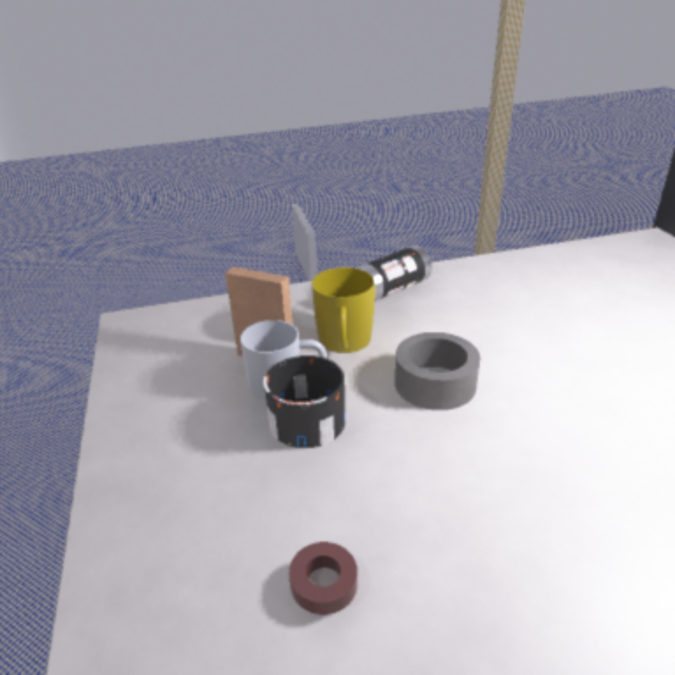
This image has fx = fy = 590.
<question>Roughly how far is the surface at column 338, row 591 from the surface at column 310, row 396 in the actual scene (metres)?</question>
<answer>0.292</answer>
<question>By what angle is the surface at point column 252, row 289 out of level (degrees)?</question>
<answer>90</answer>
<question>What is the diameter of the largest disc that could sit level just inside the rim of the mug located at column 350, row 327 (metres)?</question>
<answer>0.086</answer>
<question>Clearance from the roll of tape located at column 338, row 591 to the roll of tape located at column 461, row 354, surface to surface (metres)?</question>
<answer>0.241</answer>
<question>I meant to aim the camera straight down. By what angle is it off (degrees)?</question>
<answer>56</answer>
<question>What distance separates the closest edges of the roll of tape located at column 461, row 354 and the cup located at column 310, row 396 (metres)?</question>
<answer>0.079</answer>
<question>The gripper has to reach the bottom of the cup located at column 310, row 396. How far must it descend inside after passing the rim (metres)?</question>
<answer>0.065</answer>
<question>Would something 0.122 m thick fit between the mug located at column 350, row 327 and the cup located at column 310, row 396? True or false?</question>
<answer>False.</answer>
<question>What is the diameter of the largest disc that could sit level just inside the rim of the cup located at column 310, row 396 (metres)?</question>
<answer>0.090</answer>
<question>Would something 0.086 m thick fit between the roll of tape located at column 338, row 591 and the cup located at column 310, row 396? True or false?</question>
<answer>True.</answer>
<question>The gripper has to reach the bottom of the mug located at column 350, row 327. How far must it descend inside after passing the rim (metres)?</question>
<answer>0.094</answer>
